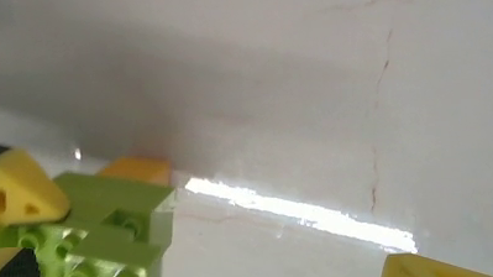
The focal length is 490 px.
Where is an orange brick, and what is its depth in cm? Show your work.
Location: (136, 170)
Endpoints: (111, 163), (172, 173)
Span in pixels = sqrt((172 - 111)^2 + (173 - 163)^2) = 62 px
Actual span: about 3.8 cm
Distance = focal length * actual span / span in pixels = 490 * 3.8 / 62 = 30.0 cm
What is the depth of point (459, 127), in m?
0.260
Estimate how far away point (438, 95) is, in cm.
25.9
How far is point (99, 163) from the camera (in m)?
0.318
